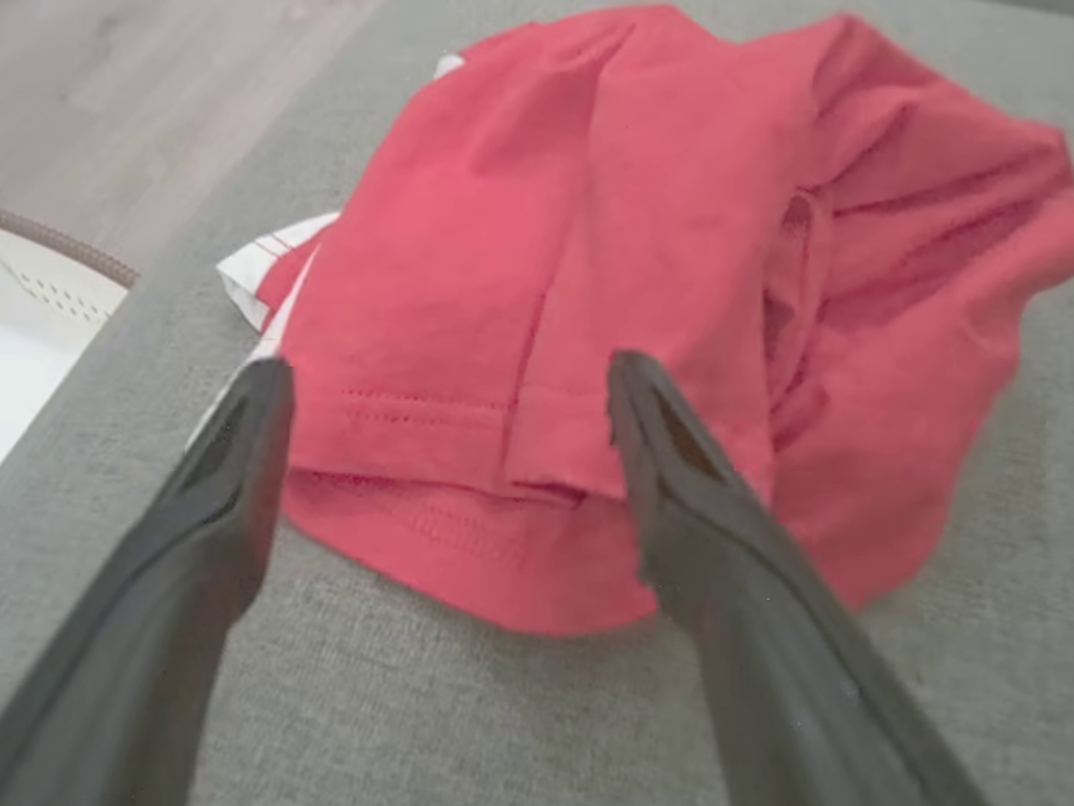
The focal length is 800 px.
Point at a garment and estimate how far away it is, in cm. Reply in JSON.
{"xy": [762, 211], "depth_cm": 13.8}
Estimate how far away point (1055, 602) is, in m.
0.164
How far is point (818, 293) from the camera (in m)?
0.154
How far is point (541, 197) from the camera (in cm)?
19.2
